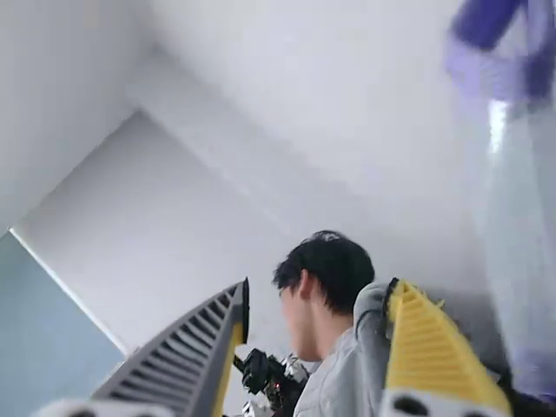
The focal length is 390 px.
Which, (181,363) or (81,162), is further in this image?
(81,162)

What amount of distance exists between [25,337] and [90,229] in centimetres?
82.3

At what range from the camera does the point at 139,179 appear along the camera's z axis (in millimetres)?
1361

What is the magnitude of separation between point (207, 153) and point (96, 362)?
3.522ft

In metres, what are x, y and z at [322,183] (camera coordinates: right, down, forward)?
(0.166, -0.066, 1.223)

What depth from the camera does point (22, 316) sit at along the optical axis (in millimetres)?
1780

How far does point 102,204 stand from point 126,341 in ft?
1.520

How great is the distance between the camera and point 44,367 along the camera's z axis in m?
1.748

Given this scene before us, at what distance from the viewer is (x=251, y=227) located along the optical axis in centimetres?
126.7

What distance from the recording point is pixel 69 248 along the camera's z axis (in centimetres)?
134.0

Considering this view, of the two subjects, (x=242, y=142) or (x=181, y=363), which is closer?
(x=181, y=363)

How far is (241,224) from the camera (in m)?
1.274

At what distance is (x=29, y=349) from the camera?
1766 millimetres

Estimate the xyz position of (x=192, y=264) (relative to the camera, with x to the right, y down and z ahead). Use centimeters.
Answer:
(-24.9, 19.2, 127.6)

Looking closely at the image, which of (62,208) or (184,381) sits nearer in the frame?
(184,381)

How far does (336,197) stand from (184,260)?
528 millimetres

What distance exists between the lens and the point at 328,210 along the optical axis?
47.34 inches

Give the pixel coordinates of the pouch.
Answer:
(516,191)
